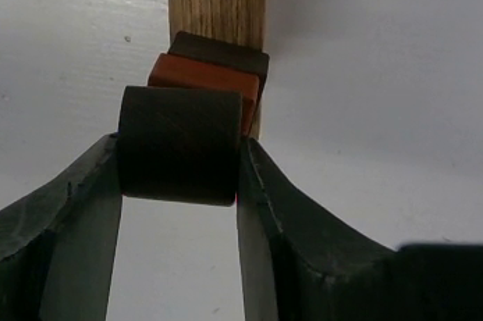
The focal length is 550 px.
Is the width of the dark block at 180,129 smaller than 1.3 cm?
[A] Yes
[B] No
B
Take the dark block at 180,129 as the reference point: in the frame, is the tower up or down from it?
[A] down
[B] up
B
